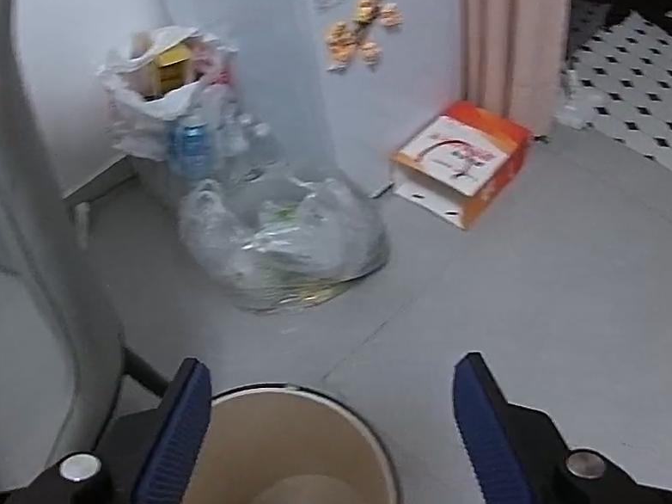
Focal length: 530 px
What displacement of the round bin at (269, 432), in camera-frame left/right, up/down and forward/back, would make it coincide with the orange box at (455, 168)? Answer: 34 cm to the right, 35 cm up and 55 cm forward
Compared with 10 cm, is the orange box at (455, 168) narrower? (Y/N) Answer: N
